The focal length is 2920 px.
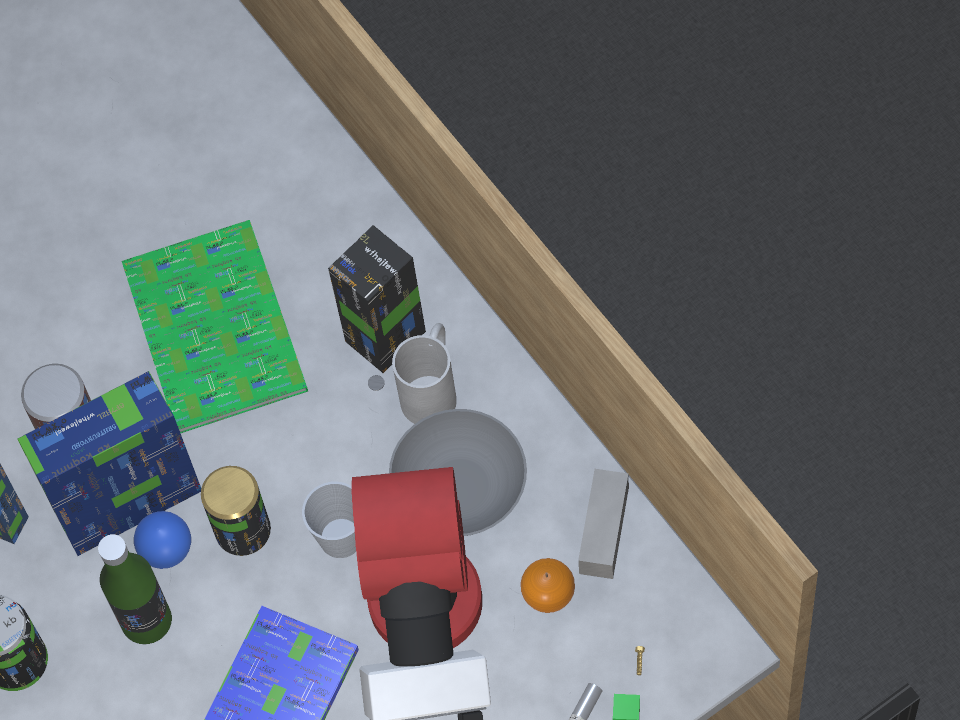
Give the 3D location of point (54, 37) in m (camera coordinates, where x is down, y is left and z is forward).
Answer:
(-0.411, 0.543, 3.727)

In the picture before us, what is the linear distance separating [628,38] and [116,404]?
1.50 meters

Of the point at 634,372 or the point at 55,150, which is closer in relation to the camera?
the point at 634,372

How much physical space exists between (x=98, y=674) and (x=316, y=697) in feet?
0.85

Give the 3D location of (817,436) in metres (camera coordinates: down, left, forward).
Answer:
(0.110, -0.486, 4.205)

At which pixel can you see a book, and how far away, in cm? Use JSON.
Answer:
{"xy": [214, 326], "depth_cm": 352.5}

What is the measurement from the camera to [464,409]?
3.42 m

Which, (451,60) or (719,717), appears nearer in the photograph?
(719,717)

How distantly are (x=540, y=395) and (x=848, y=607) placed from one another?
0.82 m

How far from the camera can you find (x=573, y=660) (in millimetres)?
3333

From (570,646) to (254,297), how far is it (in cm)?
58.6

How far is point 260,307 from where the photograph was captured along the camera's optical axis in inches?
139.08

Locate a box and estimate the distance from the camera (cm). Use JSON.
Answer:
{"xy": [111, 462], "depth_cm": 326.6}

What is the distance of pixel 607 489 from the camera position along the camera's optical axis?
3372 mm

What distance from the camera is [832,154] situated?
4398 mm

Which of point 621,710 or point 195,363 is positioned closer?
point 621,710

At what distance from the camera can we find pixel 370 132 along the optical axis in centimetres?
359.6

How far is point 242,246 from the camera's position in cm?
356.9

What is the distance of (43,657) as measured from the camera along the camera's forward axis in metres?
3.34
